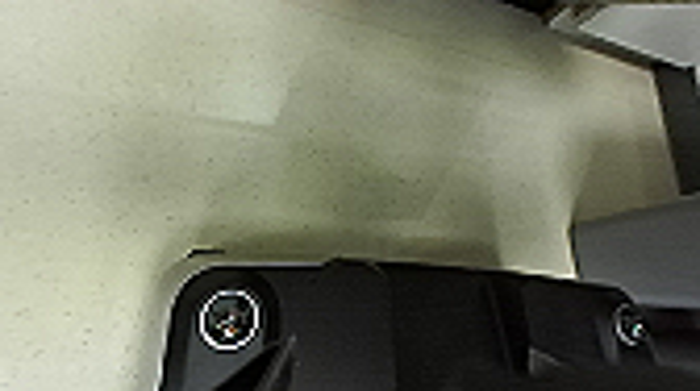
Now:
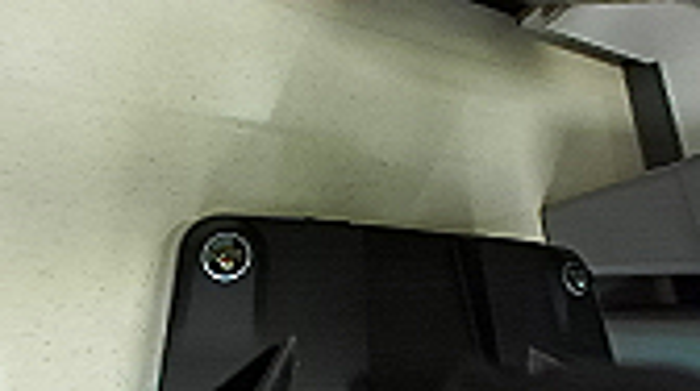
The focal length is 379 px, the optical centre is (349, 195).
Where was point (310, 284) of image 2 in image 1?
[328, 348]
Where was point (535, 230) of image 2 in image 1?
[564, 254]
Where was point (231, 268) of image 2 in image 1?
[236, 334]
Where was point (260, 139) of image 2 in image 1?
[266, 154]
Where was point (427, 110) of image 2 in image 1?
[448, 119]
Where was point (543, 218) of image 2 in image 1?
[572, 240]
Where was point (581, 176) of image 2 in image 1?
[610, 191]
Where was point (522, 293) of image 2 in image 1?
[570, 346]
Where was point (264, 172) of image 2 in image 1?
[271, 191]
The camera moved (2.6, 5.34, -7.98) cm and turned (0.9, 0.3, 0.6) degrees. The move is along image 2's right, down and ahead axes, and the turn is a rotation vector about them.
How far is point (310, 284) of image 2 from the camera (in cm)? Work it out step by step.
Match in image 1: (328, 348)
Lens distortion: small
Without the rotation = (328, 348) rotated by (-0.9, -0.3, -0.6) degrees = (328, 355)
Shift in y = 355 − 284 = 71 px
Pixels from centre = 355 − 195 = 160 px
Depth = (focal length × move down − pixels from centre × move ahead) ÷ shift = (379 × 5.34 − 160 × (-7.98)) ÷ 71 = (2023.86 − (-1276.8)) ÷ 71 = 3300.66 ÷ 71 = 46.5 cm
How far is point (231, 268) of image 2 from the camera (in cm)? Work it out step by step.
Match in image 1: (236, 334)
Lens distortion: small
Without the rotation = (236, 334) rotated by (-0.9, -0.3, -0.6) degrees = (235, 342)
Shift in y = 342 − 268 = 74 px
Pixels from centre = 342 − 195 = 147 px
Depth = (focal length × move down − pixels from centre × move ahead) ÷ shift = (379 × 5.34 − 147 × (-7.98)) ÷ 74 = (2023.86 − (-1173.06)) ÷ 74 = 3196.92 ÷ 74 = 43.2 cm
